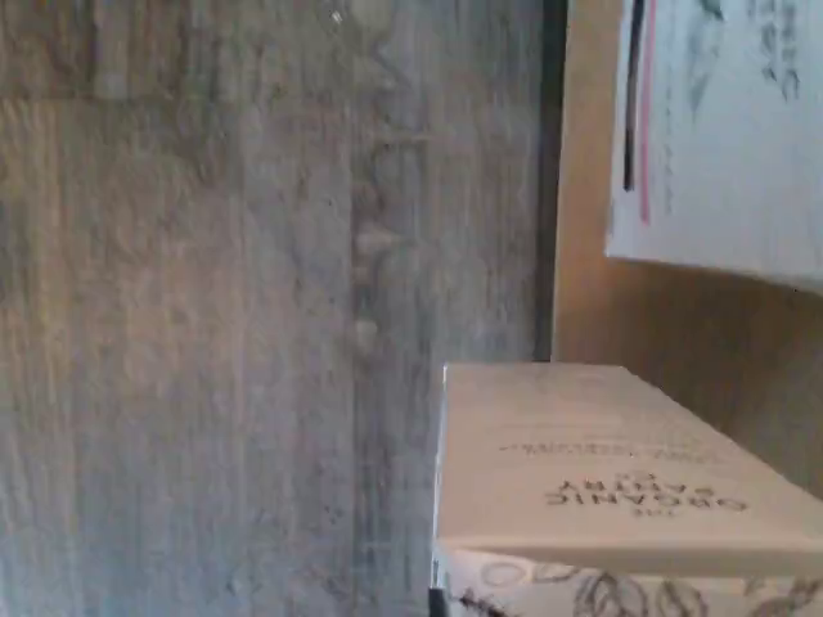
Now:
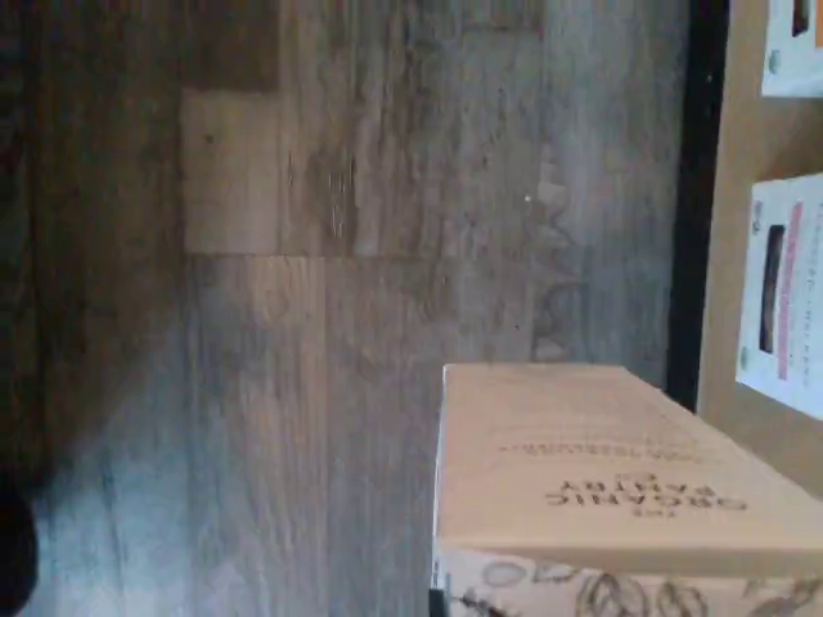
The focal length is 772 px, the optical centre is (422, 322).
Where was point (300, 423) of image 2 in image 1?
[30, 335]
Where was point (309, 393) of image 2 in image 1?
[41, 294]
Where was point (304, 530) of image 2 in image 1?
[44, 483]
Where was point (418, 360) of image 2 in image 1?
[192, 248]
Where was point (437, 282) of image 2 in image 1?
[214, 136]
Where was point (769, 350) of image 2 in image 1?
[634, 189]
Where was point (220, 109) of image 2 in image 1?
out of view
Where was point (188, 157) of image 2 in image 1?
out of view
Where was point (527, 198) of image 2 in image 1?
[337, 15]
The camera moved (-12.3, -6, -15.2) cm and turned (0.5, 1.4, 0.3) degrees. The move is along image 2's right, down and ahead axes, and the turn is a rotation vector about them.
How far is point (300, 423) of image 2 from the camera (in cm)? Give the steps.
Same point in image 1: (30, 335)
Lens distortion: small
Corrected for the turn = (30, 335) rotated by (-0.5, -1.4, -0.3) degrees = (6, 344)
Parallax in x = 6 - 300 = -294 px
Pixels from centre = 6 - 422 = -416 px
Depth = (focal length * move right - pixels from centre * move ahead) / parallax = (772 * (-12.3) - (-416) * (-15.2)) / (-294) = (-9495.6 - 6323.2) / (-294) = -15818.8 / (-294) = 53.8 cm
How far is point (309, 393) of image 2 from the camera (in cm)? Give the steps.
Same point in image 1: (41, 294)
Lens distortion: small
Corrected for the turn = (41, 294) rotated by (-0.5, -1.4, -0.3) degrees = (17, 303)
Parallax in x = 17 - 309 = -292 px
Pixels from centre = 17 - 422 = -405 px
Depth = (focal length * move right - pixels from centre * move ahead) / parallax = (772 * (-12.3) - (-405) * (-15.2)) / (-292) = (-9495.6 - 6156) / (-292) = -15651.6 / (-292) = 53.6 cm
